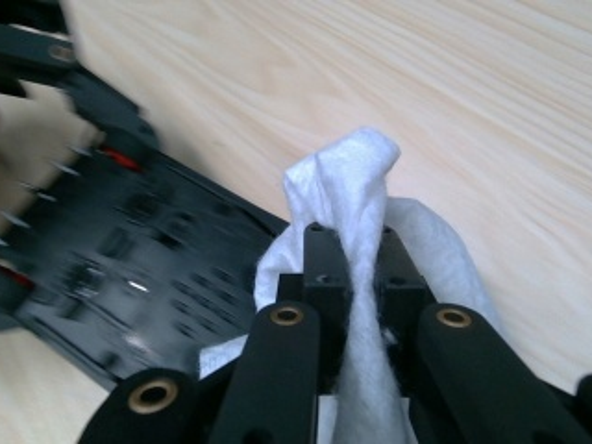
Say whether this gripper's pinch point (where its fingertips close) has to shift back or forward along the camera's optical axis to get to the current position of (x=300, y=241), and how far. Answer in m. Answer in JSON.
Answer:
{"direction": "back", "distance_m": 0.018}

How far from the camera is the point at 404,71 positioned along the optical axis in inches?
7.73

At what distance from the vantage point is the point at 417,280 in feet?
0.245

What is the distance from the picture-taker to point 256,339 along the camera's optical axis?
6.2cm

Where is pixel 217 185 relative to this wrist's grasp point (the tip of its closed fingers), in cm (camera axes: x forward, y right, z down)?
(2.3, -3.8, -1.9)

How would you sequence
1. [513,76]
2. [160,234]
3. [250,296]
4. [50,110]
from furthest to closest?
[50,110]
[513,76]
[160,234]
[250,296]

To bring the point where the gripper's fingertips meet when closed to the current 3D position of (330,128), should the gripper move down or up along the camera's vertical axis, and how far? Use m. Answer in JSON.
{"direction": "up", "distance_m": 0.050}

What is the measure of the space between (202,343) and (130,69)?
0.656ft

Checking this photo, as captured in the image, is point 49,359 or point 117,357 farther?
point 49,359

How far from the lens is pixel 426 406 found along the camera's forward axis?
6.1 centimetres

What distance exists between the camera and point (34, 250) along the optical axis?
4.96 inches

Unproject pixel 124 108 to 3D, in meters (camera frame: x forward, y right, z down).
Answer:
(0.143, -0.060, -0.040)

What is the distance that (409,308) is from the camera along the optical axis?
7.3cm

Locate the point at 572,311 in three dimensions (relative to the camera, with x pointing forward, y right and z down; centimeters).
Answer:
(12.4, 8.7, 2.8)

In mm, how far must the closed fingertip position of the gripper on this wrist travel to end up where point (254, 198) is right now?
69

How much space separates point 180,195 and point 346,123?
3.49 inches

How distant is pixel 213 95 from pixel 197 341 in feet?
0.491

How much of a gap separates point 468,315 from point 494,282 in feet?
0.250

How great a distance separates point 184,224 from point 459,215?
99 millimetres

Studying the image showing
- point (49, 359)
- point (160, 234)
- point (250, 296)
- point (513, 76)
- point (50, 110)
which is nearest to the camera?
point (250, 296)

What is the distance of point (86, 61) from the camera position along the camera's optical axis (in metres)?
0.254

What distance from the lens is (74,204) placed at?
132mm

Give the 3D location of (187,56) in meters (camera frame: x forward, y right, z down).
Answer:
(0.238, -0.064, -0.097)

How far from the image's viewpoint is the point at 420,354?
0.063 meters

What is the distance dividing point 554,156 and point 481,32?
0.277 feet

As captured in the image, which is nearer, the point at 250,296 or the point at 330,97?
the point at 250,296

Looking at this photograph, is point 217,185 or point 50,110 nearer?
point 217,185
